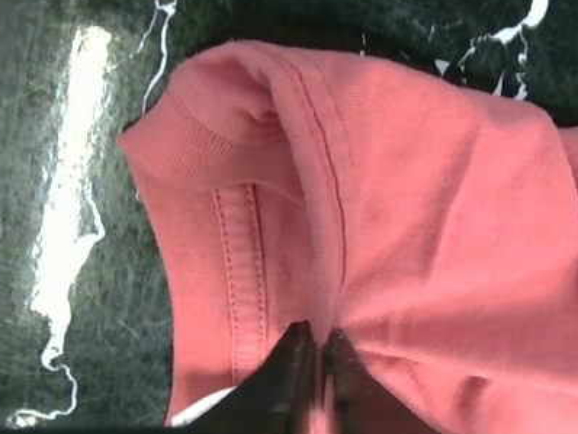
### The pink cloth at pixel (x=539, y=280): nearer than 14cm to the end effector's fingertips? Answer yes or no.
yes

